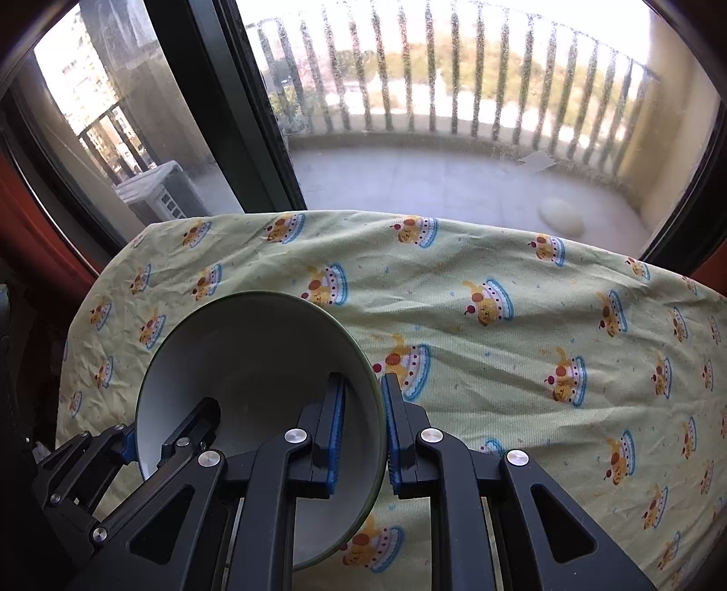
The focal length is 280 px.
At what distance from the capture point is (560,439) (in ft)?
0.42

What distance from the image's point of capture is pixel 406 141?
0.34 metres

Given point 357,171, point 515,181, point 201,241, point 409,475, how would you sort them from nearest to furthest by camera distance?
1. point 409,475
2. point 201,241
3. point 515,181
4. point 357,171

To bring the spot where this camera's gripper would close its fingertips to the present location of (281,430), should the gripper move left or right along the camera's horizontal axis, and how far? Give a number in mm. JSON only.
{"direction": "left", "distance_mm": 42}

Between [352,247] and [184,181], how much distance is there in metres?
1.39

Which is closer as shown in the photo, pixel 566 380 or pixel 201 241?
pixel 566 380

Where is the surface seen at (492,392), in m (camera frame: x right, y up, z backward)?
(0.079, -0.048, -0.151)

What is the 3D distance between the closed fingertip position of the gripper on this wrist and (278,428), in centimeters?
5.0

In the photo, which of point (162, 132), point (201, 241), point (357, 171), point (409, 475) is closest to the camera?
point (409, 475)

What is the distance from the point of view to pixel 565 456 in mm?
122

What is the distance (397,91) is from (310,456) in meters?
0.39

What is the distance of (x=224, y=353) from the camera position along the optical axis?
132mm

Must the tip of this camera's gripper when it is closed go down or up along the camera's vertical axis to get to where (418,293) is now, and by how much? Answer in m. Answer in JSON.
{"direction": "up", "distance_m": 0.049}

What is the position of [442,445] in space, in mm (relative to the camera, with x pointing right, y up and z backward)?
(24, -39, -73)

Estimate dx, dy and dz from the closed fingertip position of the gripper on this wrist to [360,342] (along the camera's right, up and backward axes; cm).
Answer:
(-0.2, 1.7, -4.9)

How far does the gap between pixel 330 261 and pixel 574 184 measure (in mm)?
388

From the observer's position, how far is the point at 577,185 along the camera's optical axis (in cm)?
29.6

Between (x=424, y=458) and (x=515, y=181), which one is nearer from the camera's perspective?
(x=424, y=458)

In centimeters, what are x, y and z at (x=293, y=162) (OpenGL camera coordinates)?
(-11.4, 24.9, -41.1)

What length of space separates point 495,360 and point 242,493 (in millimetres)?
154

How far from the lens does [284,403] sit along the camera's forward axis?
0.13m

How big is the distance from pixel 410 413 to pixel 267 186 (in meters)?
0.41

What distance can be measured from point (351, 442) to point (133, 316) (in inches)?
10.45

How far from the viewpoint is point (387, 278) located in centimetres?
19.7

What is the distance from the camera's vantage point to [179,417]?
0.12 metres

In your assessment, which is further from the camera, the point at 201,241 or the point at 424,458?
the point at 201,241

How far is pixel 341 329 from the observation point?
10.9 cm
